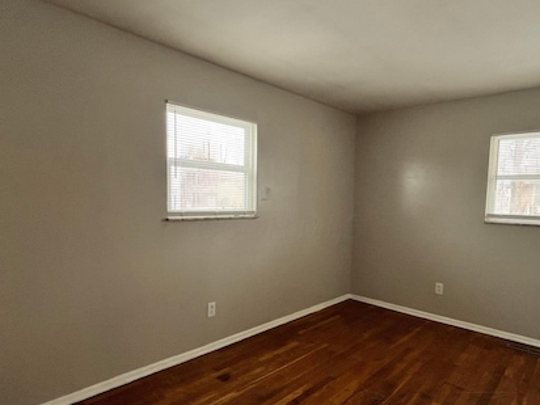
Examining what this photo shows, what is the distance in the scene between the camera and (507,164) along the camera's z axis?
10.8 feet

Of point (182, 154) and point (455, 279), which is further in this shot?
point (455, 279)

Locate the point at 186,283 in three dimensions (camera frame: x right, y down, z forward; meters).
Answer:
(-0.69, 0.70, 2.71)

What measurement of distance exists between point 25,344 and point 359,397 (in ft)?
7.10

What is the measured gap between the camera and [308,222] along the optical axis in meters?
3.86

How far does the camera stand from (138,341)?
2.42 meters

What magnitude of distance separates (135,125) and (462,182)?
10.8ft

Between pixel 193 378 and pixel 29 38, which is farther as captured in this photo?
pixel 193 378

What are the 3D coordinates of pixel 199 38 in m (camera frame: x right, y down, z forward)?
(-0.50, -1.16, 2.46)

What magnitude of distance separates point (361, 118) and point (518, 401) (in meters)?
3.48

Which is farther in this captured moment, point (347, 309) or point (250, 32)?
point (347, 309)

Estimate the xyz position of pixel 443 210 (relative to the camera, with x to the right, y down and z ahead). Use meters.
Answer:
(2.00, 0.11, 3.66)

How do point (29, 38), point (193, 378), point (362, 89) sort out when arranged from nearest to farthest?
point (29, 38), point (193, 378), point (362, 89)

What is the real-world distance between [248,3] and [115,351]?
2458 millimetres

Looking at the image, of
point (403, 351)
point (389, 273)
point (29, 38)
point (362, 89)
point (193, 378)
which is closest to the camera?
point (29, 38)

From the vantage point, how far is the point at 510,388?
225cm

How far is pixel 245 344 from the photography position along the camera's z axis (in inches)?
119

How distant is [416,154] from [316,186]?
4.11 ft

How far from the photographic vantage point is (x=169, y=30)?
236 centimetres

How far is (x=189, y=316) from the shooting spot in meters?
2.72

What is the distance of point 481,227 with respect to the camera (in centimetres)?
338

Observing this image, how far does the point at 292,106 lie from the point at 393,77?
3.51 ft

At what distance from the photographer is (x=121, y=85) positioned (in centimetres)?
237
